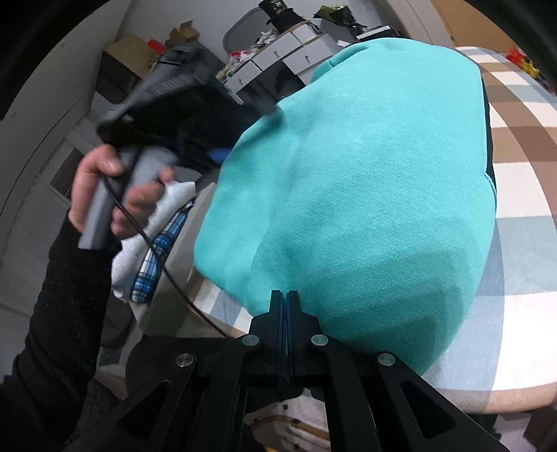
the white cloth at pixel (174, 198) compared to the point at (292, 341), nearer:
the point at (292, 341)
the point at (158, 193) depth estimate:
15 cm
true distance the white cloth at pixel (174, 198) to the point at (292, 341):
47 cm
distance camera to the point at (308, 61):
113 cm
closer to camera (the point at (222, 365) vs the point at (122, 293)):
the point at (222, 365)
the point at (296, 56) range from camera:
111 cm
depth reading for the point at (405, 346):
7 cm
